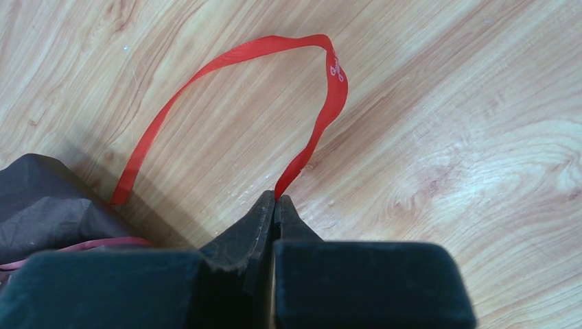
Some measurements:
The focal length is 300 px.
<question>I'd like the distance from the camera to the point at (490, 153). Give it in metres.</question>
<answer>It's about 0.152 metres away.</answer>
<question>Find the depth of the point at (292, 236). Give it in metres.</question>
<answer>Depth: 0.088 metres.</answer>
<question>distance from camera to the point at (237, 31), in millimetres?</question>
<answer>It's roughly 181 millimetres from the lens.</answer>
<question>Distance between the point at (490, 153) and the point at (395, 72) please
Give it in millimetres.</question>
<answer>Looks like 65 millimetres.</answer>
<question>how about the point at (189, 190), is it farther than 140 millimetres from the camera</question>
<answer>Yes</answer>
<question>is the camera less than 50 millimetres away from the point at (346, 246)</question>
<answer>Yes</answer>
